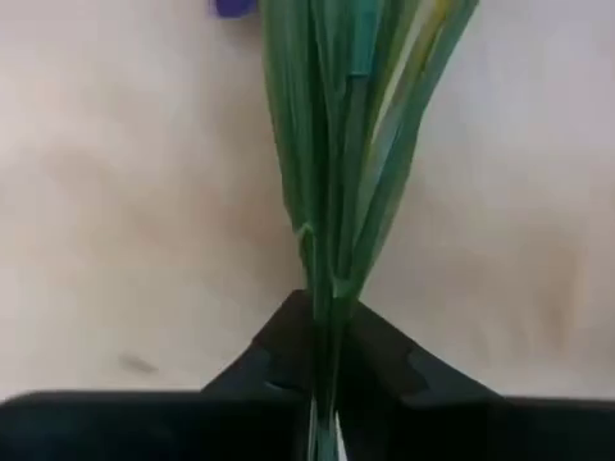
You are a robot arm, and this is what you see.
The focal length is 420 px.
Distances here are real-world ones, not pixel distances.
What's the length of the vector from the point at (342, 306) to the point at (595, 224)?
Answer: Approx. 8.0cm.
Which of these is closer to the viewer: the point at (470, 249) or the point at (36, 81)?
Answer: The point at (36, 81).
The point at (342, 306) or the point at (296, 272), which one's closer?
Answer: The point at (342, 306).
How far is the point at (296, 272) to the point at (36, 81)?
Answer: Approx. 8.2cm.
